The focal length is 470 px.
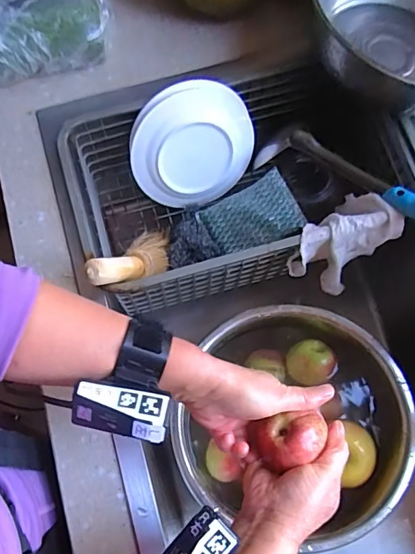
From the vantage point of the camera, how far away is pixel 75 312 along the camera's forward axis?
32.8 centimetres

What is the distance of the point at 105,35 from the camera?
0.55m

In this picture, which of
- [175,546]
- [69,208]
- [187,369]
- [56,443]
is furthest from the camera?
[69,208]

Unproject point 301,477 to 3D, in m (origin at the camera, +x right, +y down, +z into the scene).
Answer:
(0.073, 0.158, 0.349)

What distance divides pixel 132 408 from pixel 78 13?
431mm

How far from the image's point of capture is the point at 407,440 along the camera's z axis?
1.694 feet

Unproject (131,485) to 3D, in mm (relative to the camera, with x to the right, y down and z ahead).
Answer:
(-71, 197, 411)

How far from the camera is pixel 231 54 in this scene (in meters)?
0.59

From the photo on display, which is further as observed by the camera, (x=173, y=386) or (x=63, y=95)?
(x=63, y=95)

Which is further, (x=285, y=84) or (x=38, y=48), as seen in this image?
(x=285, y=84)

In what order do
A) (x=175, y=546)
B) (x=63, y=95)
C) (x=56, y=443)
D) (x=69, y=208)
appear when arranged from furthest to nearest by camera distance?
(x=63, y=95) > (x=69, y=208) > (x=56, y=443) > (x=175, y=546)

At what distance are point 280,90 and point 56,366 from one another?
43.8 centimetres

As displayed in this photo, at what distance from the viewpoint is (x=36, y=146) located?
1.787 ft

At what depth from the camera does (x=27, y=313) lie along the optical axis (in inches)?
12.20

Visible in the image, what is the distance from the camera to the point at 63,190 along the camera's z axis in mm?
518

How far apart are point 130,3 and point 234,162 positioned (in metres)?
0.22

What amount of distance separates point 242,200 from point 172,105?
5.38 inches

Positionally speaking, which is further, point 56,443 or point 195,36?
point 195,36

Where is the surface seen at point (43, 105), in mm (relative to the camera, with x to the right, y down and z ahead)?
(-190, -190, 559)

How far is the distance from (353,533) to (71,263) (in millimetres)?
416

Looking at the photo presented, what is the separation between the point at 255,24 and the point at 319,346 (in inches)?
15.44

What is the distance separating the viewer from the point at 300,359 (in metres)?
0.58

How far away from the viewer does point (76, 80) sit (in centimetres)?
57.2
